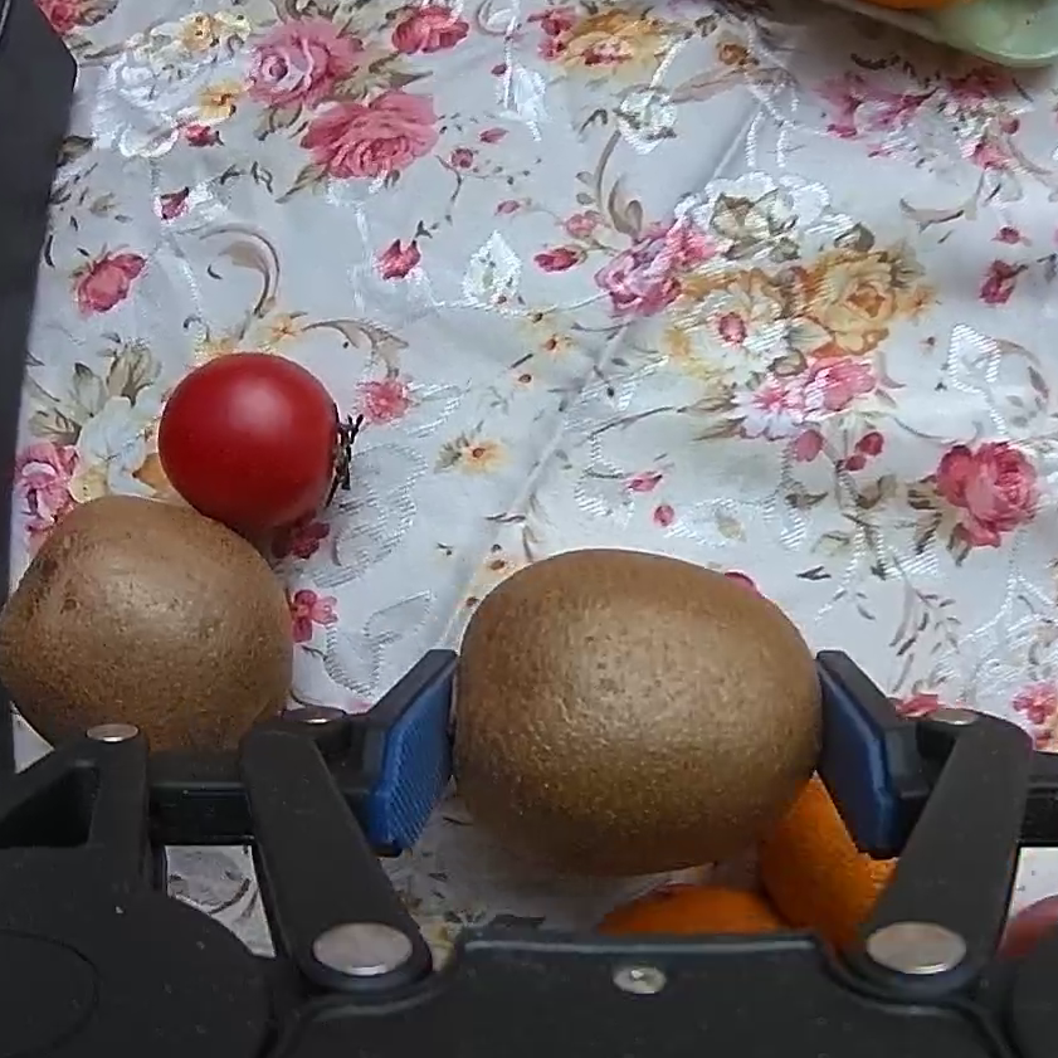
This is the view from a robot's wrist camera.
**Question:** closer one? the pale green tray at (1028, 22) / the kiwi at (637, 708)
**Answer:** the kiwi

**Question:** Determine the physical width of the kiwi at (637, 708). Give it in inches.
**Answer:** about 2.0 inches

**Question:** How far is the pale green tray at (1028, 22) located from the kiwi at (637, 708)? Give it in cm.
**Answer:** about 21.3 centimeters

